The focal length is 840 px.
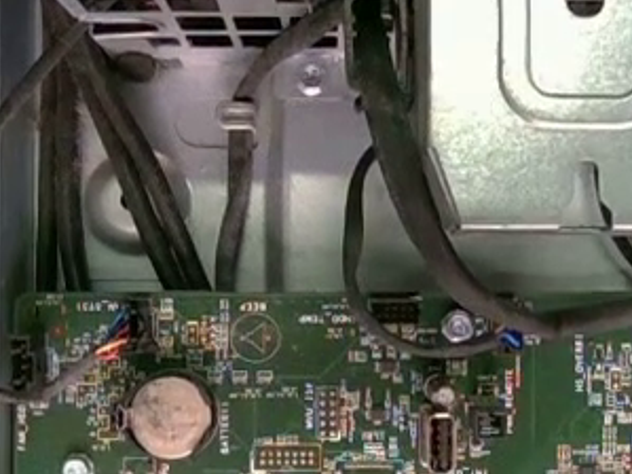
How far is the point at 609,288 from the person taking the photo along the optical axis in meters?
0.219

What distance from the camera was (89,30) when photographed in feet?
0.679

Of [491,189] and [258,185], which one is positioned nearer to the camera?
[491,189]

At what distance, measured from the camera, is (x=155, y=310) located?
0.209 metres

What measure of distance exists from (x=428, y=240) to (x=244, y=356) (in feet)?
0.268

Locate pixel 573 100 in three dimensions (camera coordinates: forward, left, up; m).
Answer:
(0.128, -0.040, 0.021)

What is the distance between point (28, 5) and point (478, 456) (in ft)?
0.520

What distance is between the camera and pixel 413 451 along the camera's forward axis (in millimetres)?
205

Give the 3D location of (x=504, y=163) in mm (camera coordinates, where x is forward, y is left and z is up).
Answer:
(128, -29, 11)

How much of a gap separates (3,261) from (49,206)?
24mm

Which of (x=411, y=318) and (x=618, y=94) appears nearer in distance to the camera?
(x=618, y=94)

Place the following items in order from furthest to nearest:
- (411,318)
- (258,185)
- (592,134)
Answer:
(258,185) > (411,318) > (592,134)

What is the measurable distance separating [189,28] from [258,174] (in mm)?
43

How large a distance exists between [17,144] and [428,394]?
0.397 ft

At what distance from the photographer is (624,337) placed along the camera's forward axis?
20.6 centimetres

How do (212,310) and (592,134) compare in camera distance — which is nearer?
(592,134)

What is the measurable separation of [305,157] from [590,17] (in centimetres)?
10.7

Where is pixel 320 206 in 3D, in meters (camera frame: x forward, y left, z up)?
(0.224, -0.001, 0.008)

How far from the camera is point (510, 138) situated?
0.128 metres

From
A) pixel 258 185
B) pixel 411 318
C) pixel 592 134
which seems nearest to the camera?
pixel 592 134

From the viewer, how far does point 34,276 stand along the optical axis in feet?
0.724

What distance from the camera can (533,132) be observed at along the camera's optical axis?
12.8cm

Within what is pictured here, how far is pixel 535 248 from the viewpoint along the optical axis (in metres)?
0.221
